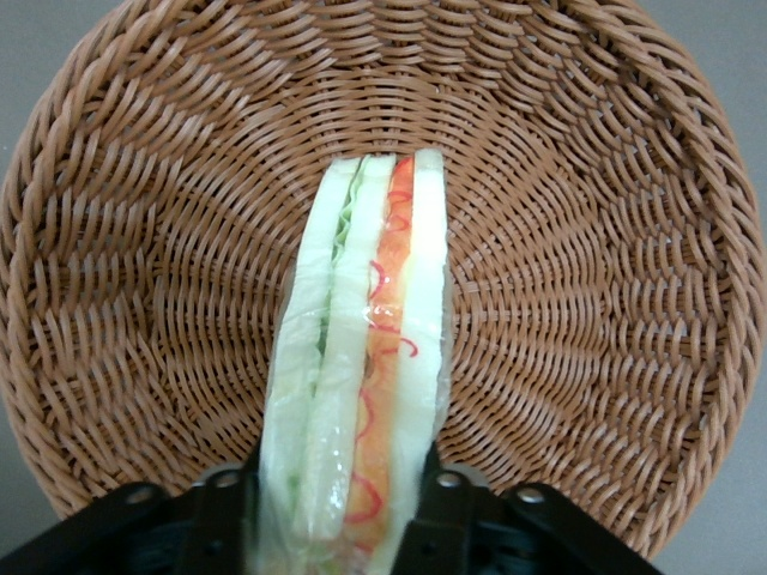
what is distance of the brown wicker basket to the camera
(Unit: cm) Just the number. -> 21.9
